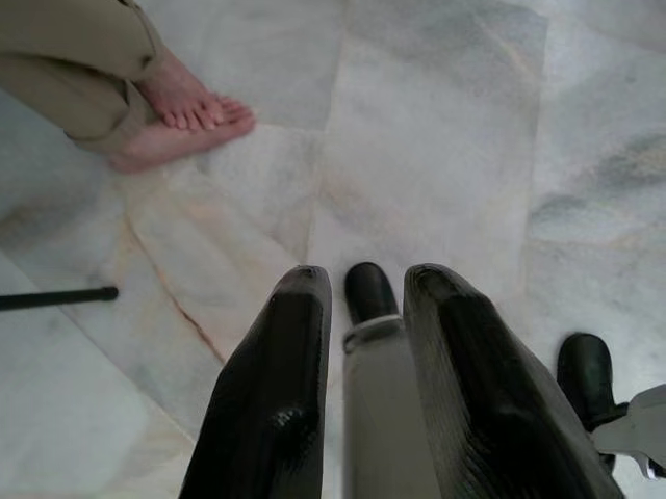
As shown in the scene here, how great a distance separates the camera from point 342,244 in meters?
0.661

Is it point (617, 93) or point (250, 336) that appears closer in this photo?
point (250, 336)

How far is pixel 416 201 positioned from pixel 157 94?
0.421 m

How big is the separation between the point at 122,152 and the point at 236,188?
0.171 m

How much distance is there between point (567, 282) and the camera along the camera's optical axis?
63.0 cm

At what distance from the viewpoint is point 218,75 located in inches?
27.64

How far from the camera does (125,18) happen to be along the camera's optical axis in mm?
440

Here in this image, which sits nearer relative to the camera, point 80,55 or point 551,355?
point 80,55

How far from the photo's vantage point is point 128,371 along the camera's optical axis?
671 millimetres

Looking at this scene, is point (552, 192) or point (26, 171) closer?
point (552, 192)

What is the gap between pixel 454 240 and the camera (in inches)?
25.53

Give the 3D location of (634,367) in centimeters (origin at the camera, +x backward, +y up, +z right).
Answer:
(-61.3, -16.4, 42.7)

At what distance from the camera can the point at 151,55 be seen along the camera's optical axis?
0.479 m

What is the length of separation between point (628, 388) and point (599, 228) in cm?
23.5

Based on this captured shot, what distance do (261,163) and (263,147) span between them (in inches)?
1.09

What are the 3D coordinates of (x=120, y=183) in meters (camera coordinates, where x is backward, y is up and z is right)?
(-0.707, 0.118, -0.366)

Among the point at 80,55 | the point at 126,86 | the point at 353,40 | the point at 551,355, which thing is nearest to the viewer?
the point at 80,55

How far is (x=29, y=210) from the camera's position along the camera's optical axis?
73.9cm

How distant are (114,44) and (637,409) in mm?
666

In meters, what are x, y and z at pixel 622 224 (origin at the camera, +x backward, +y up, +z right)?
(-0.633, 0.045, 0.425)

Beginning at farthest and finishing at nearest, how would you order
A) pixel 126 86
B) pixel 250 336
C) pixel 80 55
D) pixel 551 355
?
pixel 551 355, pixel 126 86, pixel 80 55, pixel 250 336

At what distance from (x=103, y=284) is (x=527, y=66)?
76.7 centimetres

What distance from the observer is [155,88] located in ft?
2.020
